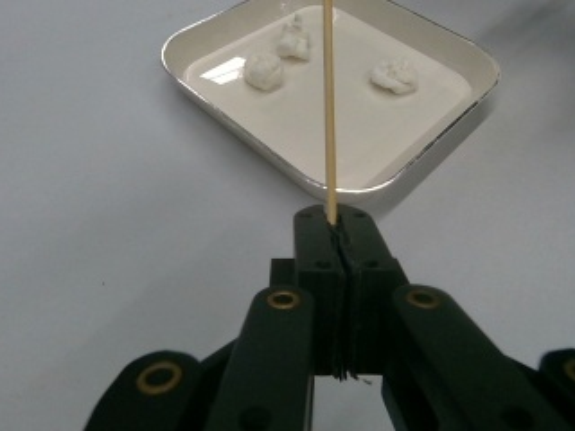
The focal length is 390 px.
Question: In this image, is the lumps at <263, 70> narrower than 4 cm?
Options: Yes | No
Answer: Yes

